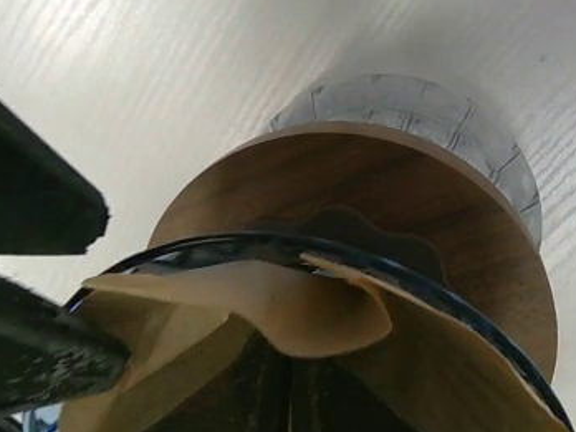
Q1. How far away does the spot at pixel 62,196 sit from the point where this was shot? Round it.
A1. 11cm

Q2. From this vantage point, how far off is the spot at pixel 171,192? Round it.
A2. 27cm

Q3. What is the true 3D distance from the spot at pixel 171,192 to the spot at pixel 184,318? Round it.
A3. 17cm

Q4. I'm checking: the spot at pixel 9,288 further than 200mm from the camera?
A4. No

